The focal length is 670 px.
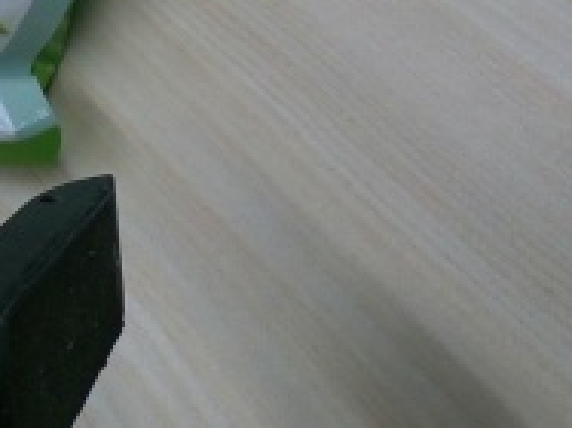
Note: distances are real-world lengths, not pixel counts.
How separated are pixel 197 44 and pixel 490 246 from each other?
0.318 ft

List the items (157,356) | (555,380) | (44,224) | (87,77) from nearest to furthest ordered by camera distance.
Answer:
(44,224) < (555,380) < (157,356) < (87,77)

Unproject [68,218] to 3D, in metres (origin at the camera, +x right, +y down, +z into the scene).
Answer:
(-0.027, 0.000, 0.085)

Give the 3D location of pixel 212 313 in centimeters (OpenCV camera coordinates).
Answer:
(-1.7, 2.4, 16.2)

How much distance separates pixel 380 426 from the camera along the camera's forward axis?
0.479 ft

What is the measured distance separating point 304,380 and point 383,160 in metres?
0.056

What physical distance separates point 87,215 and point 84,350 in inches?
0.68

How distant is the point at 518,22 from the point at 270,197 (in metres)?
0.078

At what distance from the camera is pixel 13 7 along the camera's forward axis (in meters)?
0.172

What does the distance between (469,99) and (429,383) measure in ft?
0.227

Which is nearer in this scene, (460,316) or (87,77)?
(460,316)

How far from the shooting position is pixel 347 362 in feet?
0.496

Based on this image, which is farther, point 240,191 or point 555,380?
point 240,191

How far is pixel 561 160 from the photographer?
0.154 metres

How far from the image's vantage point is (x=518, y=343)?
0.474ft

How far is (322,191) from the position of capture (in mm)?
165

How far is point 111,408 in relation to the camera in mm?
160

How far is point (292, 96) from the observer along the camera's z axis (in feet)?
0.573

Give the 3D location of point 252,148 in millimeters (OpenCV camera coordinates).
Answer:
(-9, -17, 172)

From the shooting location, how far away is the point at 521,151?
0.513 feet

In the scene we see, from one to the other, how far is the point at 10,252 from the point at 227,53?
0.117m

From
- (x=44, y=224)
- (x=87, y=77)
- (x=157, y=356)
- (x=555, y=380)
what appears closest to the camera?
(x=44, y=224)

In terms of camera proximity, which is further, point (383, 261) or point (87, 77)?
point (87, 77)
